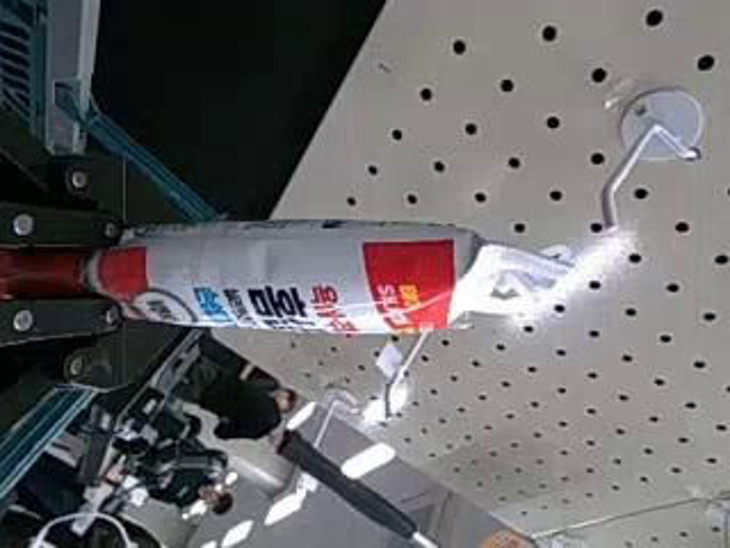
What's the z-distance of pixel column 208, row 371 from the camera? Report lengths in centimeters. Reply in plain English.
Pixel column 208, row 371 lies at roughly 399.1 centimetres from the camera.

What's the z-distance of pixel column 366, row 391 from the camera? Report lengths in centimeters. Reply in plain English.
Pixel column 366, row 391 lies at roughly 44.7 centimetres from the camera.

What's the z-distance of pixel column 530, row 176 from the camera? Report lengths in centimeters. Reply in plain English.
Pixel column 530, row 176 lies at roughly 25.8 centimetres from the camera.

